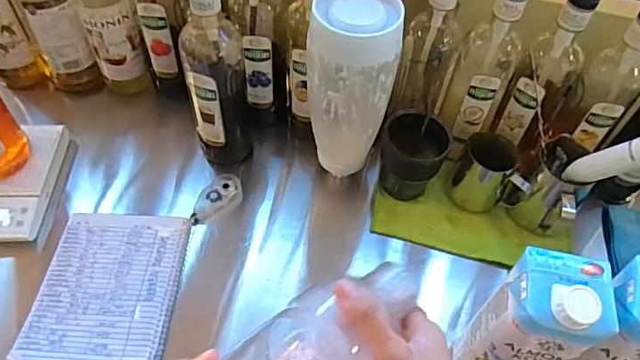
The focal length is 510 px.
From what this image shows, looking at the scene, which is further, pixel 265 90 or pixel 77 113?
pixel 77 113

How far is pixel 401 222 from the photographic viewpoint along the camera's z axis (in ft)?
2.23

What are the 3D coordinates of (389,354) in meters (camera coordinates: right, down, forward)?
(0.046, 0.115, 0.334)

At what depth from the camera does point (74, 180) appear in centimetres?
111.5

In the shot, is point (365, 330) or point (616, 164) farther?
point (616, 164)

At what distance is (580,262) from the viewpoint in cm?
40.4

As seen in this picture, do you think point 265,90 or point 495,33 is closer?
point 495,33

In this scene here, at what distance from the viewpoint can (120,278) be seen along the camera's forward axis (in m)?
0.61

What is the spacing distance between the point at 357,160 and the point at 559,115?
11.20 inches

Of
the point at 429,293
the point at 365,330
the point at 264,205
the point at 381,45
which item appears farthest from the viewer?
the point at 429,293

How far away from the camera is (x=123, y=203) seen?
3.524ft

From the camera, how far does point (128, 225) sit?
65.7cm

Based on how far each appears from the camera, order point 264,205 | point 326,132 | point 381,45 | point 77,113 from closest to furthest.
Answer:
point 381,45
point 326,132
point 77,113
point 264,205

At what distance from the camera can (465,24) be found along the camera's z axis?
673 mm

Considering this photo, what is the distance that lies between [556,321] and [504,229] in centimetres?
31.4

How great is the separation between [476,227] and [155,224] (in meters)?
0.42

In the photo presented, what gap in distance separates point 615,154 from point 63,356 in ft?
2.11

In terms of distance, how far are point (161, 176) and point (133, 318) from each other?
22.10 inches

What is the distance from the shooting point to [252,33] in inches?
26.03

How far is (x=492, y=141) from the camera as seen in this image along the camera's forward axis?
26.02 inches

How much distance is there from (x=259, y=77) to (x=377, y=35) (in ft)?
0.76

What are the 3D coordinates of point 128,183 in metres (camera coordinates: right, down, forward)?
(-0.398, 0.007, 1.077)

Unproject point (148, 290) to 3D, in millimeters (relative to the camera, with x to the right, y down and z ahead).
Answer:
(-201, 130, 604)
